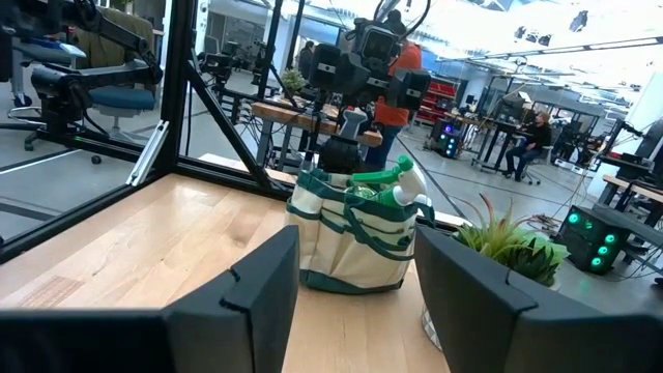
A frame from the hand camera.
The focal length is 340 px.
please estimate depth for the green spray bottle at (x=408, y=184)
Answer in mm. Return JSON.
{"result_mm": 397}
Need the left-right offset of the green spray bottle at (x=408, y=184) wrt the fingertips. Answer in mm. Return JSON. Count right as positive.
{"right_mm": 81}
